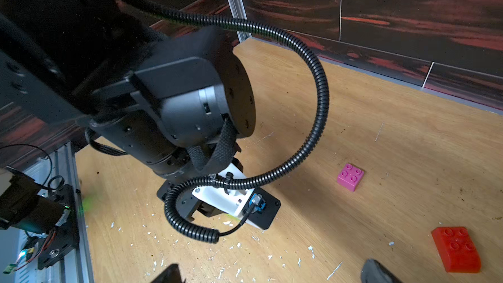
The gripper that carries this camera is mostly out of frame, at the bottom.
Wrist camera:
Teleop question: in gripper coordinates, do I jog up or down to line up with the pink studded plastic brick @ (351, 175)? down
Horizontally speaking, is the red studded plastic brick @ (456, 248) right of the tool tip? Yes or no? yes
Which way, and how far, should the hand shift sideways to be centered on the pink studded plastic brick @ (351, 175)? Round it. right 14cm
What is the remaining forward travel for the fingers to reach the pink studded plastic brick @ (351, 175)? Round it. approx. 21cm
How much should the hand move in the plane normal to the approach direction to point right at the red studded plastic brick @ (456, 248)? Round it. right 23cm; down 10cm
